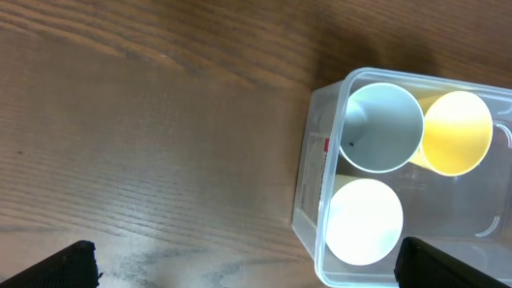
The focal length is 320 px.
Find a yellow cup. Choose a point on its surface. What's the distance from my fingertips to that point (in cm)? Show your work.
Where the fingertips would meet: pixel (237, 255), depth ~ 9.5 cm
Yellow cup: pixel (456, 143), depth ~ 30.5 cm
Forward = object depth - fingertip depth = 30.5 - 9.5 = 21.0 cm
Right of the fingertips ~ 21.2 cm
Down from the fingertips ~ -3.5 cm
Distance = sqrt(forward**2 + right**2 + down**2) = sqrt(21.0**2 + 21.2**2 + (-3.5)**2) = 30.0 cm
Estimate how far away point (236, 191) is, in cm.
34.4
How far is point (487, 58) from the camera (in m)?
0.38
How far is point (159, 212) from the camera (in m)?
0.33
